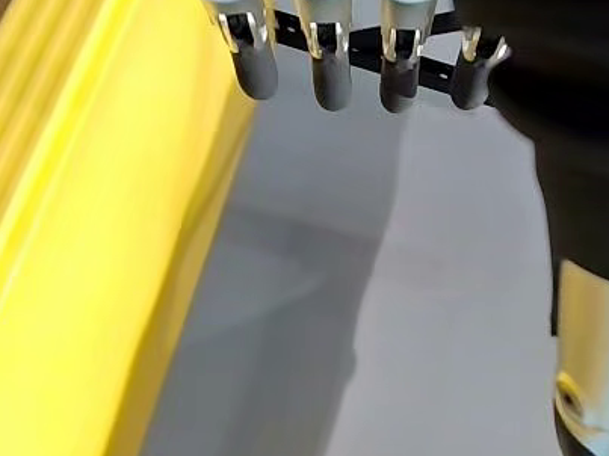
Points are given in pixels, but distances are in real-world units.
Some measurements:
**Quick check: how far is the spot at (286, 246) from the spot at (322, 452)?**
393 mm.

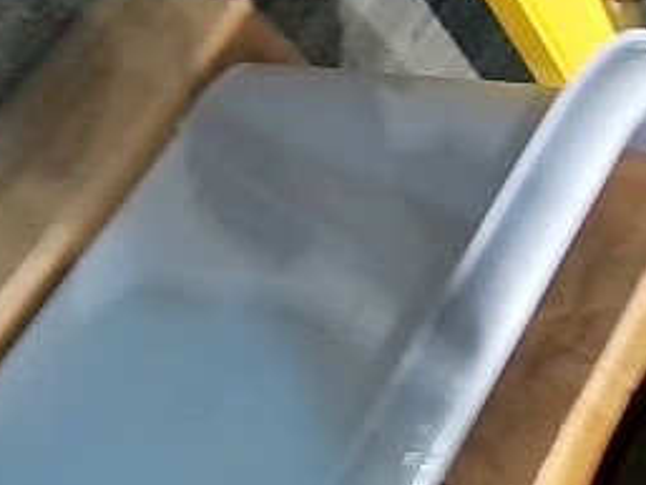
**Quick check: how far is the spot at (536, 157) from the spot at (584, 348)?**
77 mm.

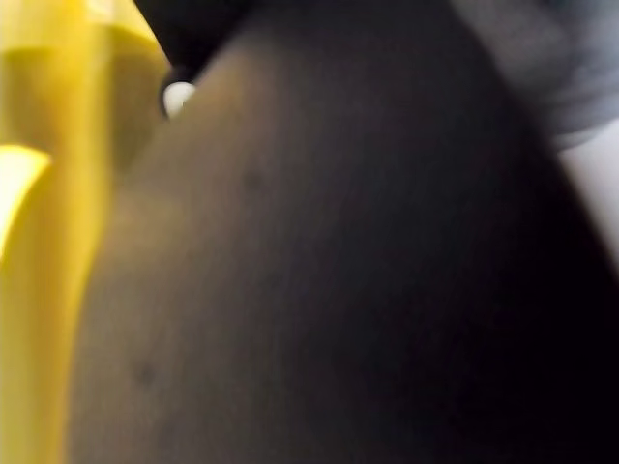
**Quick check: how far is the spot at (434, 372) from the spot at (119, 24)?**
169 mm.

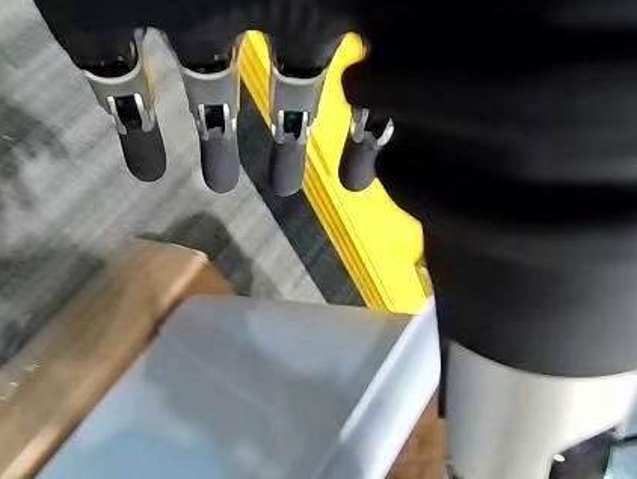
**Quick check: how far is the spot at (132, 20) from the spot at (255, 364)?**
306 mm.

